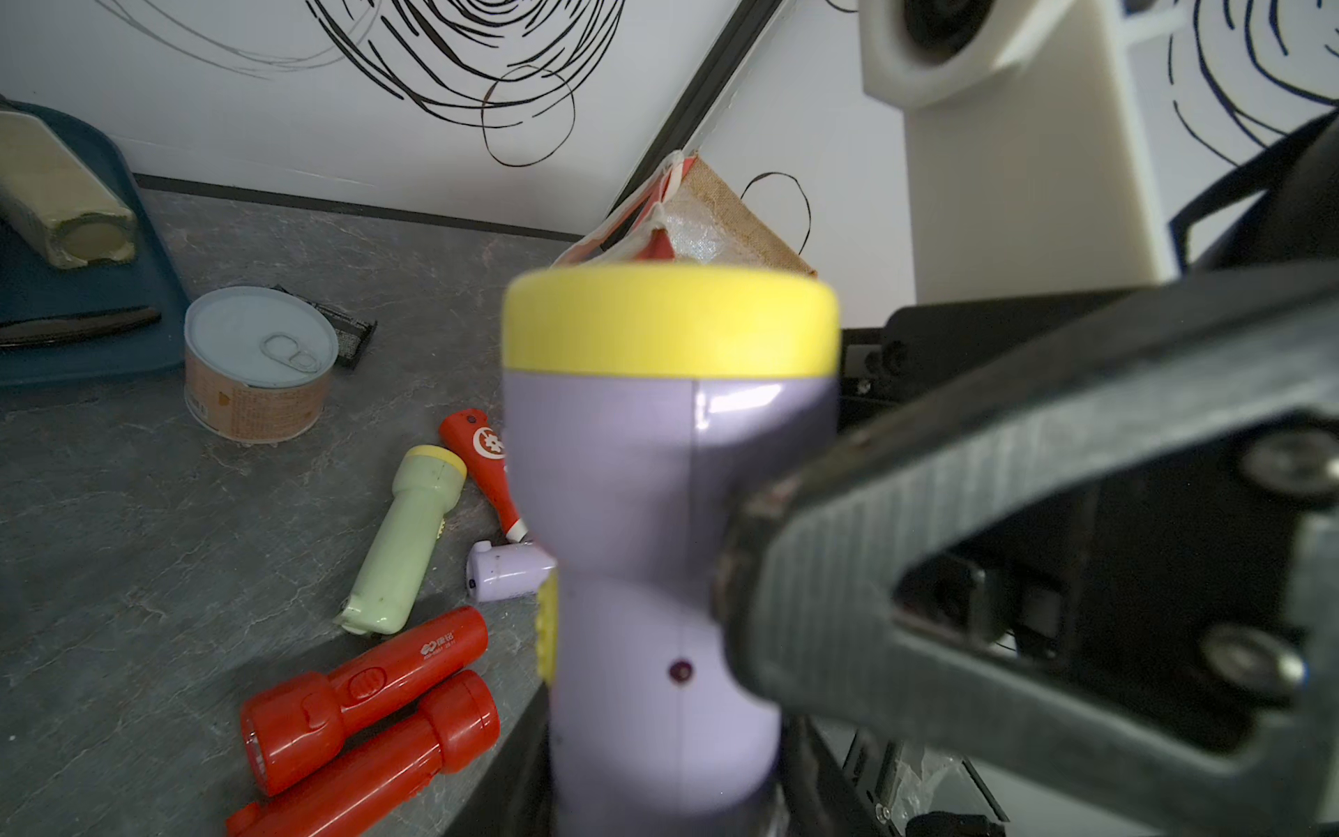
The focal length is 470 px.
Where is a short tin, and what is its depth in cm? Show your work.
Position in the image: (261, 363)
Opposite edges: (261, 287), (261, 443)
Size in pixels = 443 - 287 = 156 px
Physical size ≈ 9.7 cm
Distance from the camera = focal length * physical size / size in pixels = 470 * 9.7 / 156 = 29.2 cm
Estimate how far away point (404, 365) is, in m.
0.418
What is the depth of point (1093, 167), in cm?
7.8
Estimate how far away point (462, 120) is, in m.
0.510
